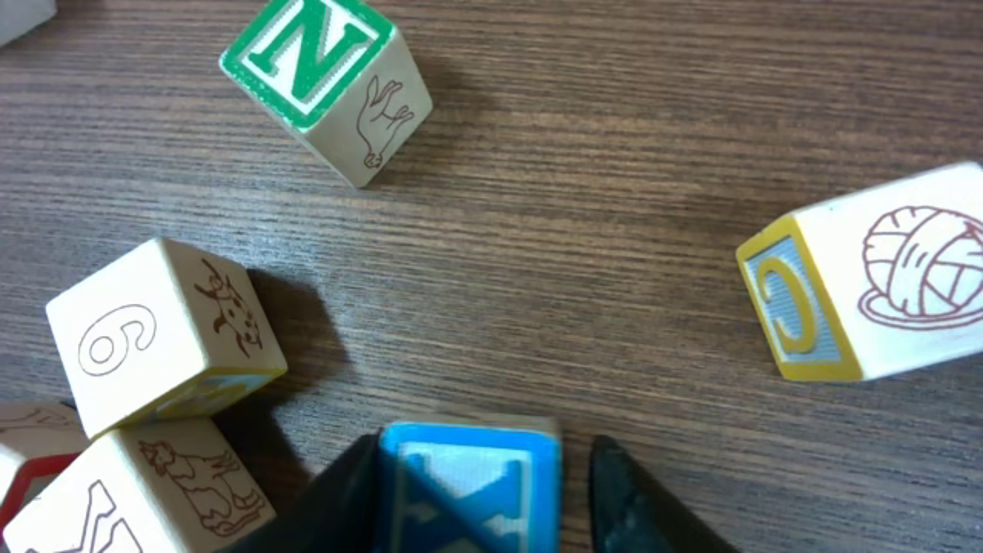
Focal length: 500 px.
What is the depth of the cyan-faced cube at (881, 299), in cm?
8.2
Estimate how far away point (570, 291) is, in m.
0.121
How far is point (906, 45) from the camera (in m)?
0.119
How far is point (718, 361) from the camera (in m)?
0.113
